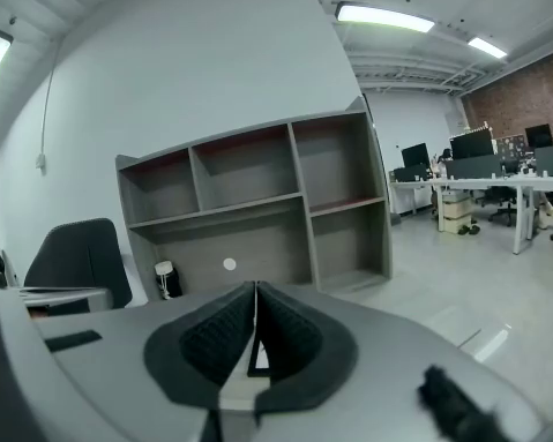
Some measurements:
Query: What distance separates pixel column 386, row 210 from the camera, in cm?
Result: 51.2
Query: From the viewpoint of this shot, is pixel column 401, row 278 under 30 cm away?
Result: no
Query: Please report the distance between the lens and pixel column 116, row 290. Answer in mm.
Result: 535
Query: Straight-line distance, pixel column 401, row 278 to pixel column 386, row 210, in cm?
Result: 23.9
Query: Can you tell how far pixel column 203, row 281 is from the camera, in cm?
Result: 67.0
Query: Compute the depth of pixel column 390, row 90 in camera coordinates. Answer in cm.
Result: 292.3
